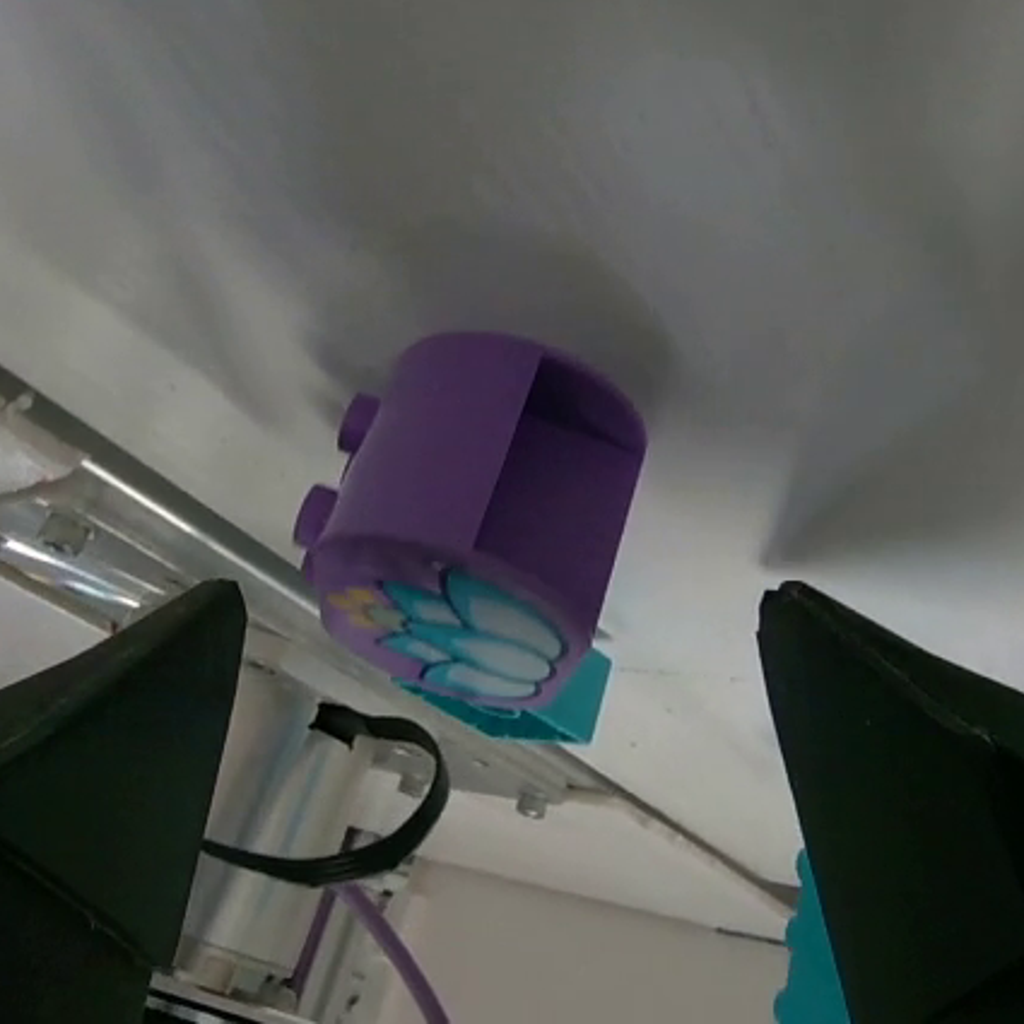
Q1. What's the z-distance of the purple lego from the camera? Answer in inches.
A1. 4.4 inches.

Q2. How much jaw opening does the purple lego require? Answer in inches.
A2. 1.4 inches.

